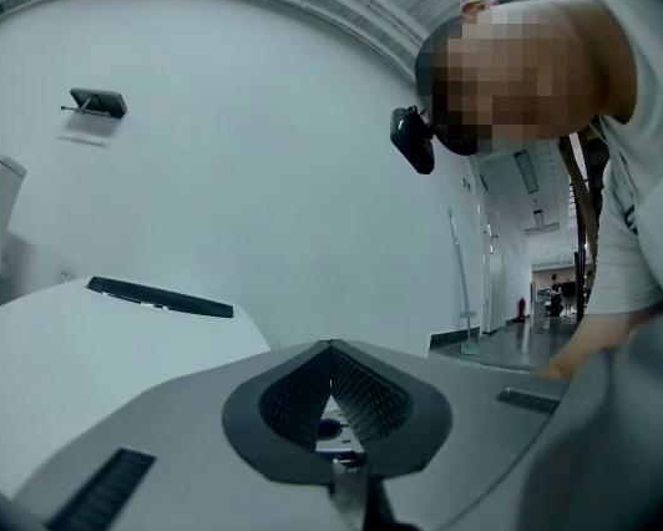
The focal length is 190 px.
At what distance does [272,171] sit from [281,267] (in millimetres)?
352

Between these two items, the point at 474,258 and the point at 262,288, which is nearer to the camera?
the point at 262,288

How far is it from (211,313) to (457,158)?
2.23 m

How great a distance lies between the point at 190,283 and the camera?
478 millimetres

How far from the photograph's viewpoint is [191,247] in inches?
19.05

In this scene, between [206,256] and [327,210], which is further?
[327,210]

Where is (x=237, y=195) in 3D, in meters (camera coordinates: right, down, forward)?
(-0.312, -0.231, 0.557)

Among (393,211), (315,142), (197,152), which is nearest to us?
(197,152)

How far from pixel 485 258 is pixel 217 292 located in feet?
6.84

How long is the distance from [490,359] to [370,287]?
2.583 ft

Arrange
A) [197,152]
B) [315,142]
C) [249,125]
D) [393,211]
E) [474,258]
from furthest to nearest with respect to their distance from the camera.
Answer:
[474,258] → [393,211] → [315,142] → [249,125] → [197,152]

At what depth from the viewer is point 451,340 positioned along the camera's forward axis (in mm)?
1142

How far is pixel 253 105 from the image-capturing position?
0.58 meters

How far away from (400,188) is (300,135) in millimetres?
600

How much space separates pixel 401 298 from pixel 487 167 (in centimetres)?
266.5

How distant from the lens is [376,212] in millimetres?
856

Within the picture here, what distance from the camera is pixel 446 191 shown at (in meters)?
1.26

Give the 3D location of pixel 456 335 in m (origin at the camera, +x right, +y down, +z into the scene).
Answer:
(0.896, 0.518, 1.180)

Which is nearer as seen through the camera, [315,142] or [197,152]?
[197,152]

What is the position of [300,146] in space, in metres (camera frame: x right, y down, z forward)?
(-0.125, -0.488, 0.680)

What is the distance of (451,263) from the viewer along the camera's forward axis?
3.892 ft

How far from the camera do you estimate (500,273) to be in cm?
176.4

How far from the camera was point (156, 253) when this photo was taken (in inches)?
16.94
